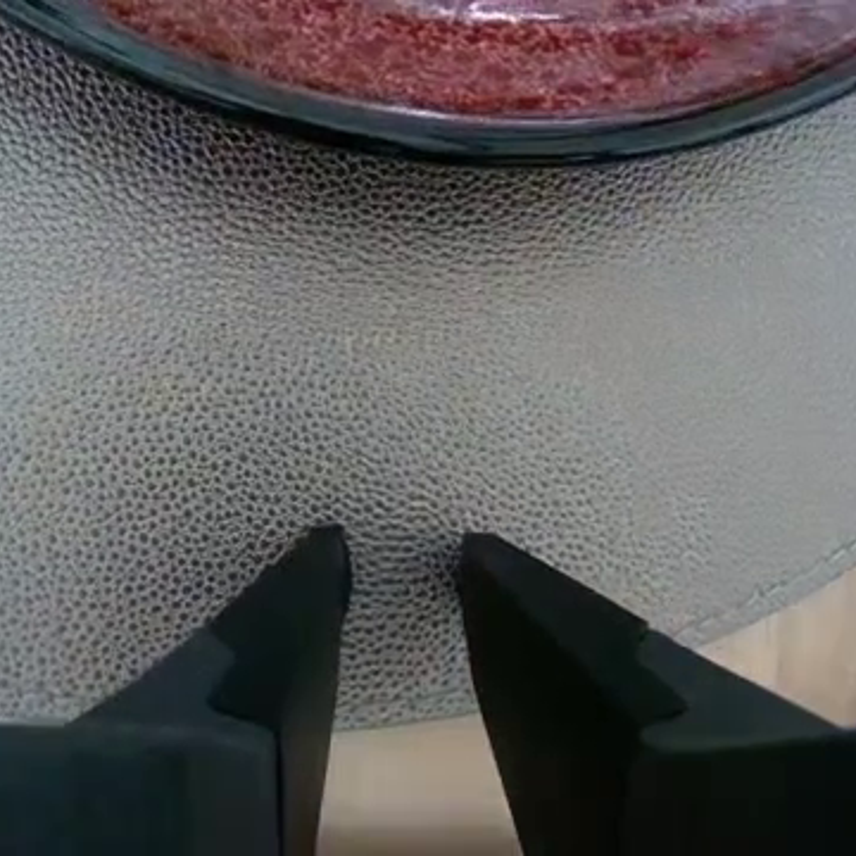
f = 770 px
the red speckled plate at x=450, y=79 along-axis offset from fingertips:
1.8 cm
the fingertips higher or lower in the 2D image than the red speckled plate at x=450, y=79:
Lower
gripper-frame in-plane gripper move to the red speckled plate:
Right by 0.5 cm, then up by 6.5 cm
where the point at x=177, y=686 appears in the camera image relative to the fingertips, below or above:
Below
